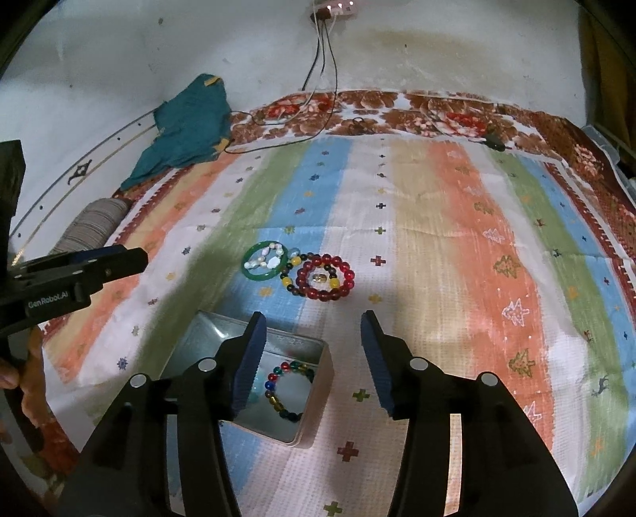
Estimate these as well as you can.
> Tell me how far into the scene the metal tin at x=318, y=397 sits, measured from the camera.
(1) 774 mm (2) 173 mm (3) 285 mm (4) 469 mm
2
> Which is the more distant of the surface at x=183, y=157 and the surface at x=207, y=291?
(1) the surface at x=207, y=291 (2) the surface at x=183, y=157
2
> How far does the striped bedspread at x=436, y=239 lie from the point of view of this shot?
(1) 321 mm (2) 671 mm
1
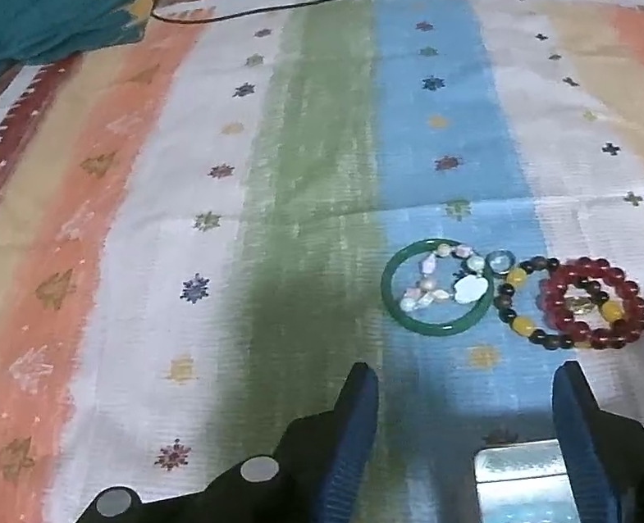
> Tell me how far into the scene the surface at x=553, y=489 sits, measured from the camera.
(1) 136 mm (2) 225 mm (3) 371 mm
2
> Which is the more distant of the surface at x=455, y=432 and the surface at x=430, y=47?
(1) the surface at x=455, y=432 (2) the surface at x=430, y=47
2
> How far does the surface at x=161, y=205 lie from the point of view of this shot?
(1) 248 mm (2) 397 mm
2
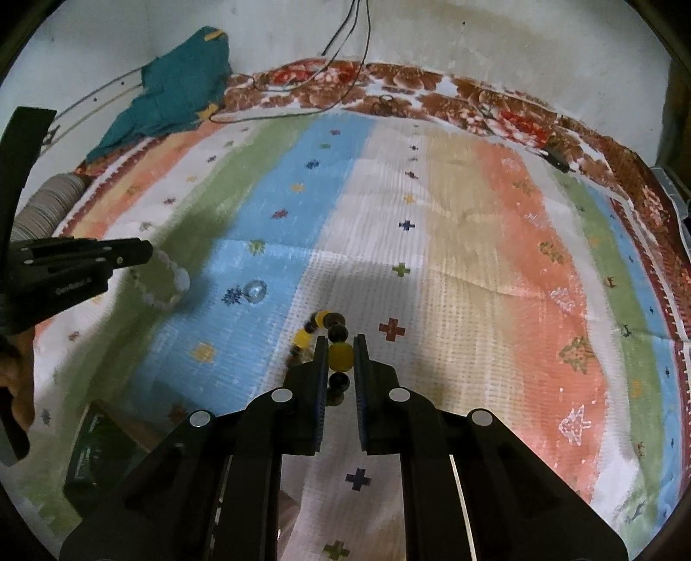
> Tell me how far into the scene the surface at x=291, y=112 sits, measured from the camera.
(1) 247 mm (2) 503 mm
2
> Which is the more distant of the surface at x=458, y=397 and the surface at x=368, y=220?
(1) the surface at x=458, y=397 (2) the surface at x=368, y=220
2
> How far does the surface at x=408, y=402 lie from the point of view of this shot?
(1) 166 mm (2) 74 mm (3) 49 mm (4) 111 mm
2
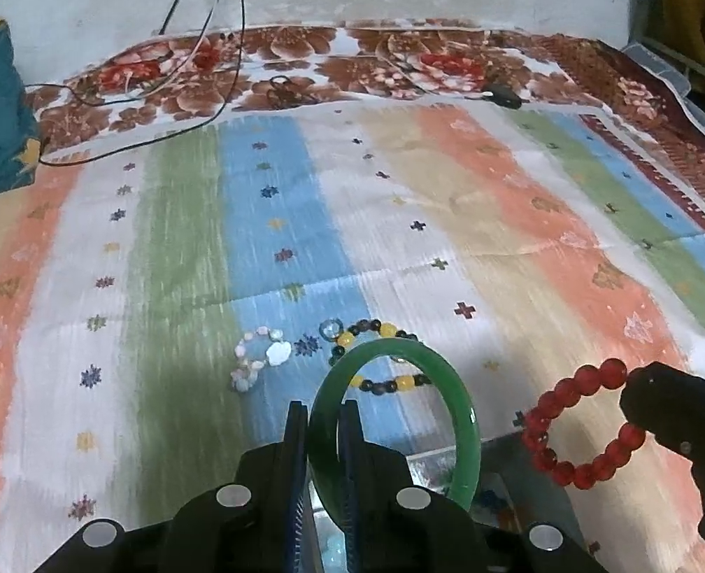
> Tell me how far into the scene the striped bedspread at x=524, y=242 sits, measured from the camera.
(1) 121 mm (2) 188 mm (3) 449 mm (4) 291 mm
3
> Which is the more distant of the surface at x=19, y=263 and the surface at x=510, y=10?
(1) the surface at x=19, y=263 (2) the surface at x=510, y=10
2
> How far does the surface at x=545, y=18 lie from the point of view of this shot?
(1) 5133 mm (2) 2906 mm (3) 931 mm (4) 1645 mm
3
